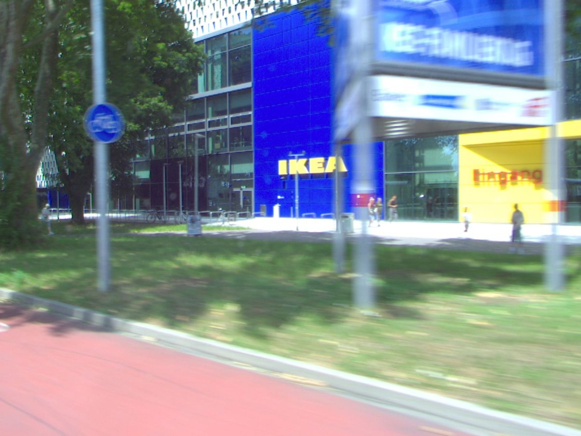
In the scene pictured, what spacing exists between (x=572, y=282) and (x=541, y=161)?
22.7 m

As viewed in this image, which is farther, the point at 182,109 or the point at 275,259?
the point at 182,109

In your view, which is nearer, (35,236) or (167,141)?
(35,236)

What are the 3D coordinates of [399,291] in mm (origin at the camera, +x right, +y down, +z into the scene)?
(1502, 979, 7357)

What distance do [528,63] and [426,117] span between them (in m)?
1.89

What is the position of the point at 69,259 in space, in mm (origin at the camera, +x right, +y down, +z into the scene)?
(-4977, 908, 10794)

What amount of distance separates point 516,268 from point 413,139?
12.2 ft

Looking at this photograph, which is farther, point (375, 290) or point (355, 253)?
point (355, 253)

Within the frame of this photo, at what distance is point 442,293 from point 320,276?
2.28 metres

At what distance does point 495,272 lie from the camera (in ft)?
30.8

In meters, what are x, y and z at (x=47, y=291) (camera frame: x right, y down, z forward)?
(-3.94, 1.15, 7.77)

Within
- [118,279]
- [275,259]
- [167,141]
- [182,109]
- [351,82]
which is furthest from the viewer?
[167,141]

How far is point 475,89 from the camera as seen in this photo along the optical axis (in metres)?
6.63

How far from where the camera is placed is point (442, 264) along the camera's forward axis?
35.3ft

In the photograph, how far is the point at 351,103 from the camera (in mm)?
6700

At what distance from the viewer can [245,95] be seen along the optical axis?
44949mm

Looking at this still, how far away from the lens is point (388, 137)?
344 inches

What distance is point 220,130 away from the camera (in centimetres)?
4801

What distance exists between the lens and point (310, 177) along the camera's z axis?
120ft

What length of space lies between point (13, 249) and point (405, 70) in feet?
35.4

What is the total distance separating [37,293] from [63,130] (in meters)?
19.5

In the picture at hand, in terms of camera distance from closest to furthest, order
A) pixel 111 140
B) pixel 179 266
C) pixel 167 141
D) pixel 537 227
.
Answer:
pixel 111 140 < pixel 179 266 < pixel 537 227 < pixel 167 141

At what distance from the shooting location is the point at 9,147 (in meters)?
12.5
